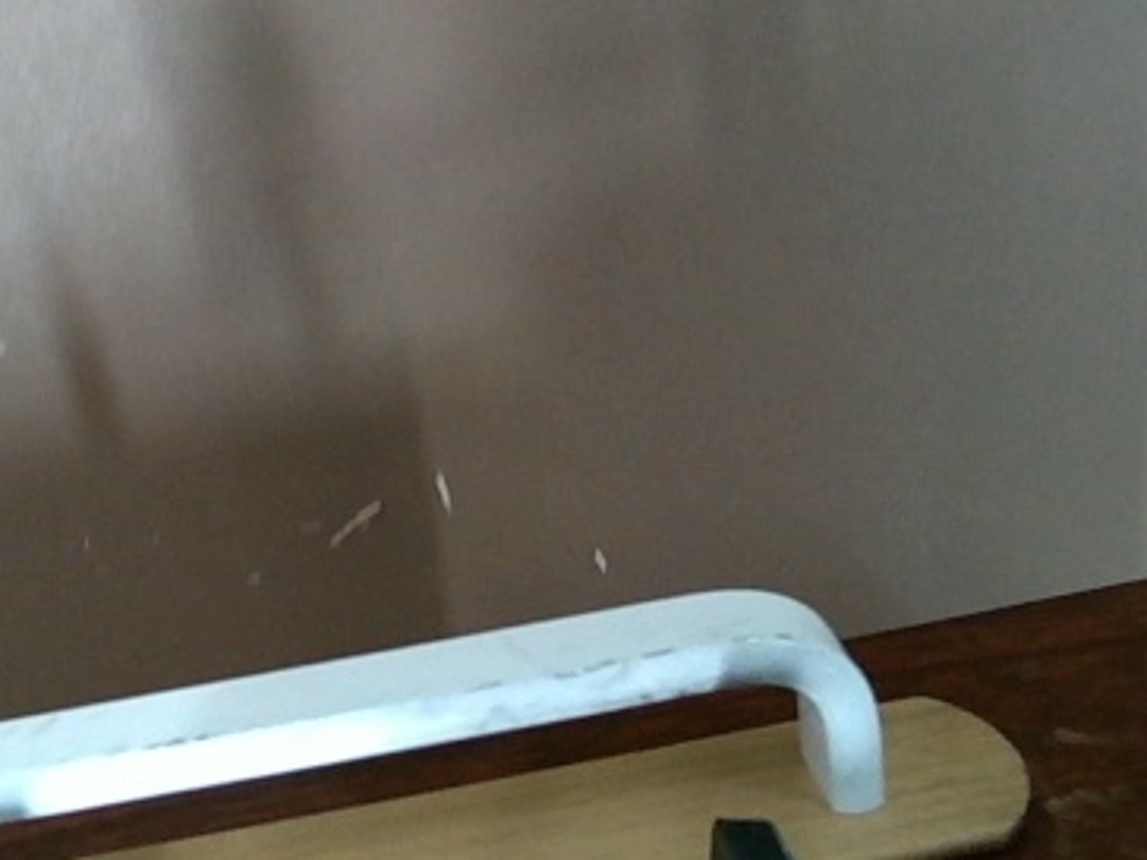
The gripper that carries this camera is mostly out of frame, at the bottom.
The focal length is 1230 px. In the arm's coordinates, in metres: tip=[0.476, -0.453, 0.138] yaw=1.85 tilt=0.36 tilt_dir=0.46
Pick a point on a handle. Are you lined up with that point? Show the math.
Handle: pixel (266, 726)
Going straight down, the gripper lands at: (341, 388)
Gap right in the picture ≈ -0.011 m
Gap up in the picture ≈ 0.015 m, ignoring height (the point only appears below the landing spot because of the viewpoint)
Picture right, in the arm's axes = (cos(yaw), sin(yaw)) = (cos(1.85), sin(1.85)) = (-0.276, 0.961)
Picture up, in the arm's axes = (-sin(yaw), cos(yaw)) = (-0.961, -0.276)
Move = gap right × picture right + gap up × picture up = -0.011 × (-0.276, 0.961) + 0.015 × (-0.961, -0.276) = (-0.011, -0.015) m
Target = tip + move = (0.476, -0.453) + (-0.011, -0.015) = (0.465, -0.468) m
Distance to move = √((-0.011)² + (-0.015)²) = 0.019 m
Lined up (within 0.02 m)? 0.019 < 0.02, so yes
